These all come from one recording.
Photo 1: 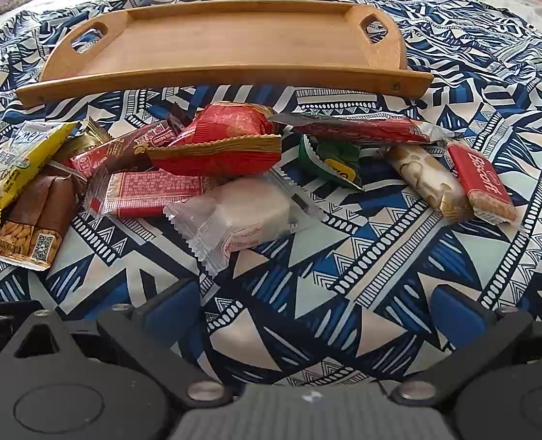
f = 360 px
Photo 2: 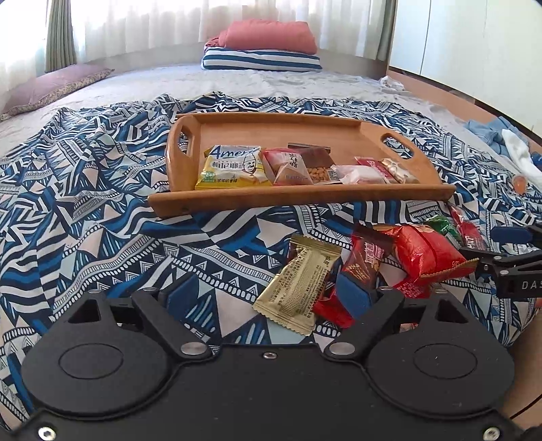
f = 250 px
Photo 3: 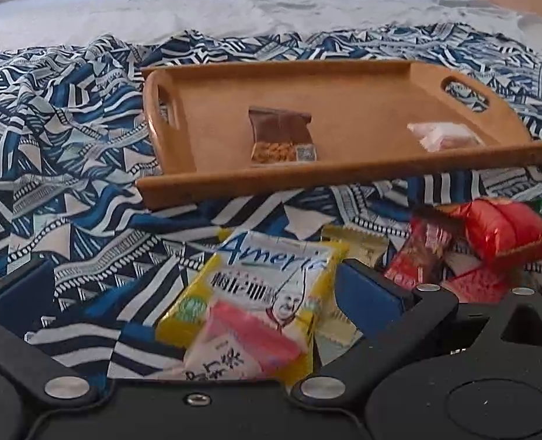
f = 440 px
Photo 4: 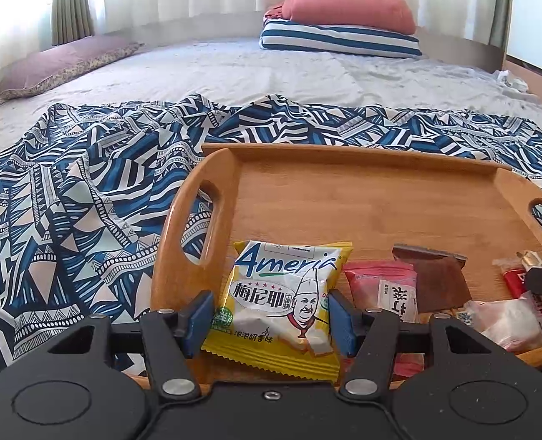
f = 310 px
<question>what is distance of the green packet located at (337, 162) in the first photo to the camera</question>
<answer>18.9cm</answer>
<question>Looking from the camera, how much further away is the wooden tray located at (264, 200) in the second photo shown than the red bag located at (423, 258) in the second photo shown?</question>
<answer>6.7cm</answer>
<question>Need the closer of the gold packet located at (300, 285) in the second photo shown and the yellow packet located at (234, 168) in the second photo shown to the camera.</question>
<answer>the gold packet</answer>
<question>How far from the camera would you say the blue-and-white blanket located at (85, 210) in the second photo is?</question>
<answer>20.1cm</answer>
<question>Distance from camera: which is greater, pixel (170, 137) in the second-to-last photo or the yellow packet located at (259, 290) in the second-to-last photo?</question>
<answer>pixel (170, 137) in the second-to-last photo</answer>
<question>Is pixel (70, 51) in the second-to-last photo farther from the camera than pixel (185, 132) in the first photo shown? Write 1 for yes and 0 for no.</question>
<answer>1</answer>
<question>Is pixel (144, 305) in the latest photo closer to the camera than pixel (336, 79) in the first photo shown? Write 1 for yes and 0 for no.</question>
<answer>1</answer>
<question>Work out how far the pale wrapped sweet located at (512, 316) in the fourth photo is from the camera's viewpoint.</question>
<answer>13.7cm</answer>
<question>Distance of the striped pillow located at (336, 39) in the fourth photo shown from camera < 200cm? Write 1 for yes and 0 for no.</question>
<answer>1</answer>
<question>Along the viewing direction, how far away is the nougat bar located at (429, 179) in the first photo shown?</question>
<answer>17.5cm</answer>
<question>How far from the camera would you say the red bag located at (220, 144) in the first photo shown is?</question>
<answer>15.8cm</answer>
